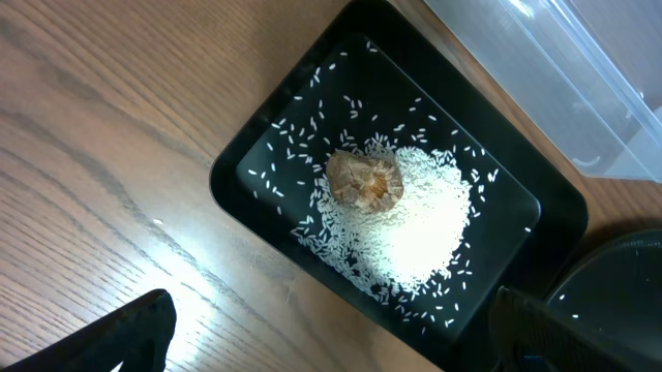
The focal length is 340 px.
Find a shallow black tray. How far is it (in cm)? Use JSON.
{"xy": [403, 72], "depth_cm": 28.2}
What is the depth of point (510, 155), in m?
0.295
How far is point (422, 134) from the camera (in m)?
0.289
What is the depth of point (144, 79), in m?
0.243
